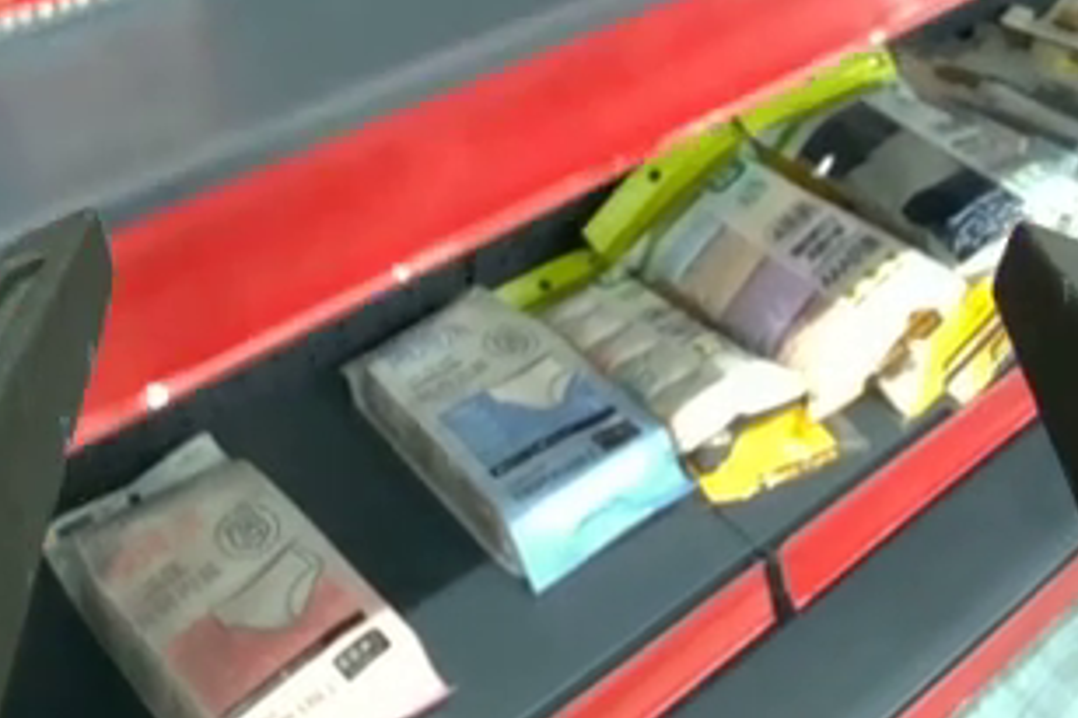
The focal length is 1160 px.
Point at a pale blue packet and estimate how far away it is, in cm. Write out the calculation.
Pixel: (533, 446)
Opposite edges: (445, 499), (588, 364)
Size in the image = √((588 − 445)² + (499 − 364)²) = 197 px
Actual size ≈ 12.8 cm
Distance = focal length × actual size ÷ size in the image = 1160 × 12.8 ÷ 197 = 75.4 cm
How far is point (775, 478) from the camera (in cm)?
73.6
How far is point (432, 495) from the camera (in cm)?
74.3
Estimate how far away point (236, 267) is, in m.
0.282
